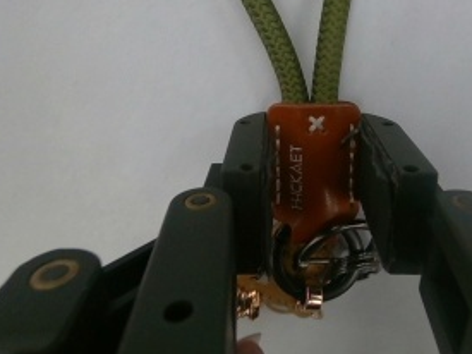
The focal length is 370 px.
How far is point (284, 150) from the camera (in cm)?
8.8
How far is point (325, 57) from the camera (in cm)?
8.8
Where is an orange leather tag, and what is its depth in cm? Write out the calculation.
Pixel: (313, 129)
Endpoints: (314, 103), (314, 236)
Span in the image = 236 - 103 = 133 px
Real span: about 3.2 cm
Depth = focal length * real span / span in the image = 370 * 3.2 / 133 = 8.9 cm
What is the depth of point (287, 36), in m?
0.088
